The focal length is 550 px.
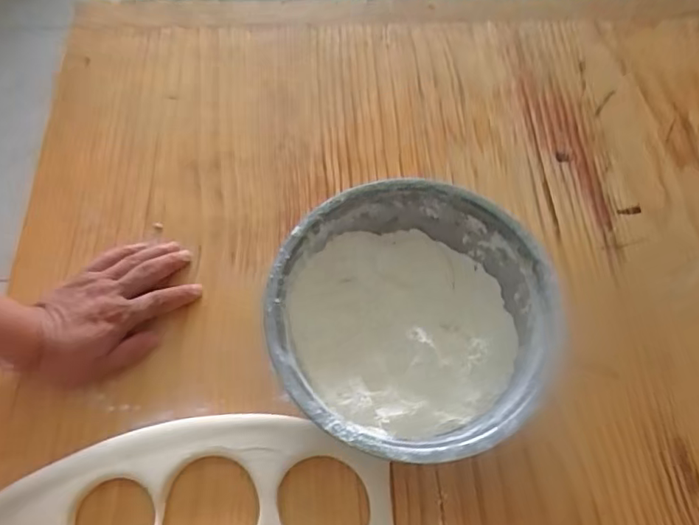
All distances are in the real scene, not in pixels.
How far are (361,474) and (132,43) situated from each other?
20.23 inches

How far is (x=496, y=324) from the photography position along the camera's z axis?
45.4 centimetres

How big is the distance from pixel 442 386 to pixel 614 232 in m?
0.239

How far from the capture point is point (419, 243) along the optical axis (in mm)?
489

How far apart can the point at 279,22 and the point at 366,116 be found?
0.485 feet

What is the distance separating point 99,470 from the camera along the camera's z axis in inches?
16.48

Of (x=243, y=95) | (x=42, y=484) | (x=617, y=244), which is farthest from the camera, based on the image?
(x=243, y=95)

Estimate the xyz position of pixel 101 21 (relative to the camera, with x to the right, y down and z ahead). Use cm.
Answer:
(-28.3, -27.6, 62.8)

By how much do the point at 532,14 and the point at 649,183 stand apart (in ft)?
0.792

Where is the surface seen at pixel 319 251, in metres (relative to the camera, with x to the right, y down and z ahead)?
(-0.025, -0.009, 0.456)

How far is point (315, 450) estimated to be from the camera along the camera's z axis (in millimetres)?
426

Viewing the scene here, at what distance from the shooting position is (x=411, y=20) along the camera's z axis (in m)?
0.625

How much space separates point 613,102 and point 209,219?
44.2cm

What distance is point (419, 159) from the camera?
567 mm

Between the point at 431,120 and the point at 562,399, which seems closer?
the point at 562,399

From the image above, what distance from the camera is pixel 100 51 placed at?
58.9 cm

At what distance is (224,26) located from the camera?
1.980 feet

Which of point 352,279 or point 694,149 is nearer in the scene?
point 352,279

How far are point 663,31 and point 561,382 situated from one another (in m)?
0.430

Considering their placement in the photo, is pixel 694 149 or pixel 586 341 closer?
pixel 586 341

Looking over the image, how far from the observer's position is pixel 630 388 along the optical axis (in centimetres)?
45.7

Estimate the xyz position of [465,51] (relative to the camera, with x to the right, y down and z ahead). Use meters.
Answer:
(0.128, -0.232, 0.606)

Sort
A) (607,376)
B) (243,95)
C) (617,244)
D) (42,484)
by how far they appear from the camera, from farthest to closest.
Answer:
1. (243,95)
2. (617,244)
3. (607,376)
4. (42,484)
